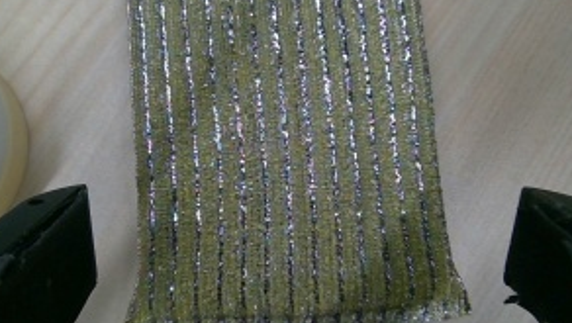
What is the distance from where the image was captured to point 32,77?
12.9 centimetres

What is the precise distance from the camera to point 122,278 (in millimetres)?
122

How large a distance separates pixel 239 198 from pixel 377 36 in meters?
0.068

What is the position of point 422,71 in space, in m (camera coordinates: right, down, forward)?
(0.043, -0.029, 0.139)

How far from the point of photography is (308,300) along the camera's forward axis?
12.3 centimetres

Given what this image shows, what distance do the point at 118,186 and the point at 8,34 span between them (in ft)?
0.202

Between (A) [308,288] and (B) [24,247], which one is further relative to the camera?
(A) [308,288]

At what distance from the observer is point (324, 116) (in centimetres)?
13.4

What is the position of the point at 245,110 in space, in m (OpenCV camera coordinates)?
(-0.013, -0.016, 0.133)

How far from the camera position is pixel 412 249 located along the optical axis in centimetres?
12.7

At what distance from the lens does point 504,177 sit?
13.4cm

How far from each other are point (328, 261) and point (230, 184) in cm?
3.7

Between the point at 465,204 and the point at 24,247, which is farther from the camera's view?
the point at 465,204

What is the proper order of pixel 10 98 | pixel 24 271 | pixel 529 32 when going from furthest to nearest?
pixel 529 32 > pixel 10 98 > pixel 24 271

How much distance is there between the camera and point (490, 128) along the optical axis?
13.7 centimetres

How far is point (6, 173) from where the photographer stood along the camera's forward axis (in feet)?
0.373

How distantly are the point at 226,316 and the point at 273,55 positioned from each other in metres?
0.081

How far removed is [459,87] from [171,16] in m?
0.094

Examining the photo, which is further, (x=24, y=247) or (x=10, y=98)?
(x=10, y=98)

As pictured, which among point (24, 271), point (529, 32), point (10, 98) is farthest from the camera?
point (529, 32)

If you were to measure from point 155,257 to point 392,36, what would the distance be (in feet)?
0.333

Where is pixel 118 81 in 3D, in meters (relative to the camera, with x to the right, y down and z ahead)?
(-0.053, -0.025, 0.131)

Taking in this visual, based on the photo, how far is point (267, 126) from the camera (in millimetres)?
132
